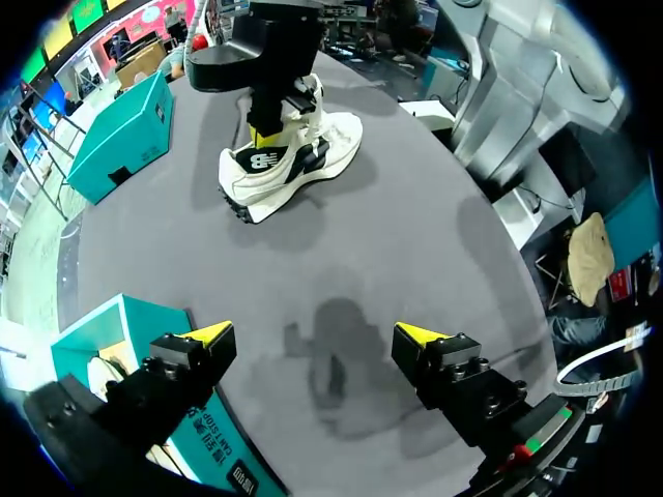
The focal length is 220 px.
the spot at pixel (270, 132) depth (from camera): 0.226m
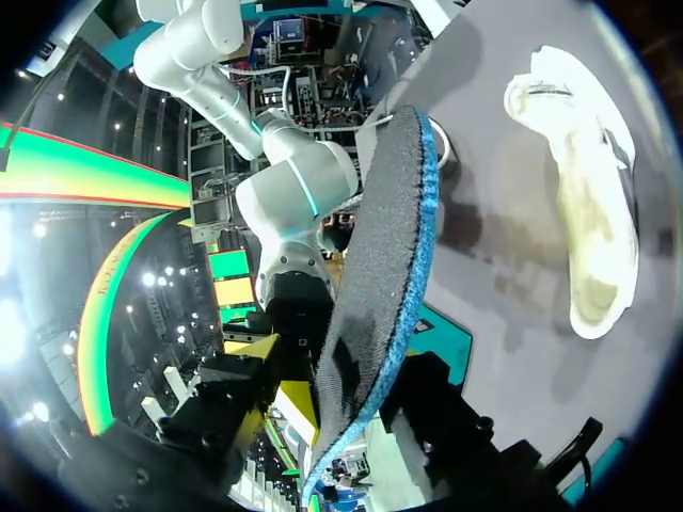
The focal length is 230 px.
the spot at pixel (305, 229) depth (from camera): 0.301m
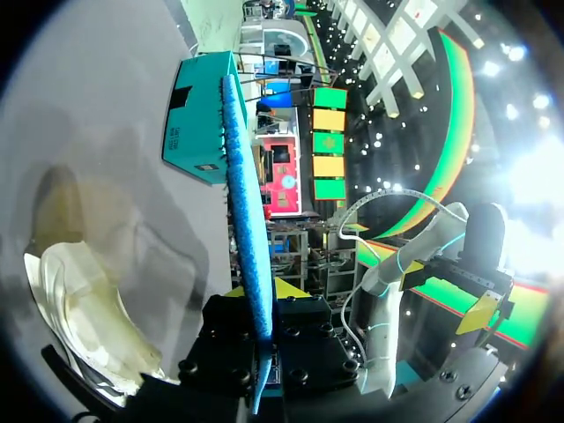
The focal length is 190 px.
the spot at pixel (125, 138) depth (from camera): 0.210m
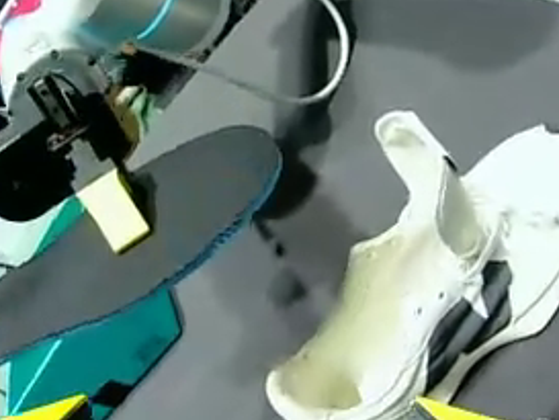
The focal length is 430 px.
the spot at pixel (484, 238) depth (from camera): 0.232m
